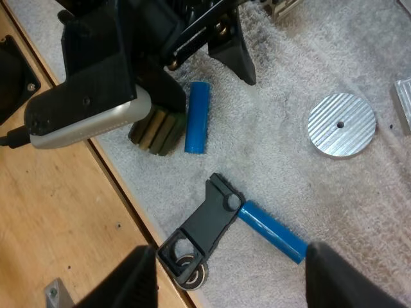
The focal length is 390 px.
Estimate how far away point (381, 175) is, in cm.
31.6
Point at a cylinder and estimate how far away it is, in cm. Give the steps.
Position in the image: (198, 116)
Edges: (194, 152), (201, 82)
Apparent size = √((201 - 194)² + (152 - 82)²) = 70 px
Real size ≈ 6.4 cm
Depth = focal length × real size / apparent size = 390 × 6.4 / 70 = 35.7 cm
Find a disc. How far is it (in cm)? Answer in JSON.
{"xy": [340, 125], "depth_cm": 30.3}
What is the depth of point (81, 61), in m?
0.222
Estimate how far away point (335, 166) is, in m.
0.326
